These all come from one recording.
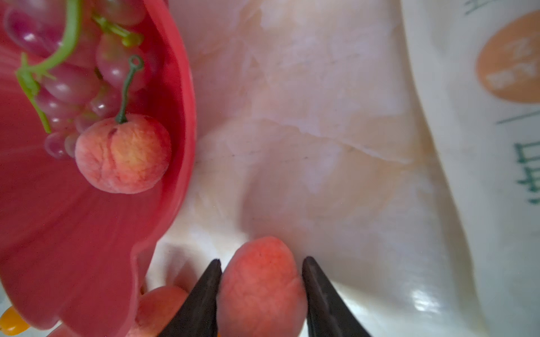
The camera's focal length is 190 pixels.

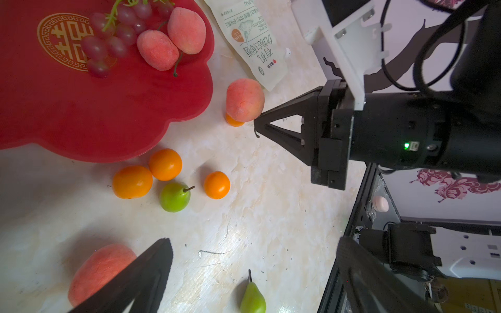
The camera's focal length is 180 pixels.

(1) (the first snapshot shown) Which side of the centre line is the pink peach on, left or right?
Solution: left
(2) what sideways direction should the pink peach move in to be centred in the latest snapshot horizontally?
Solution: right
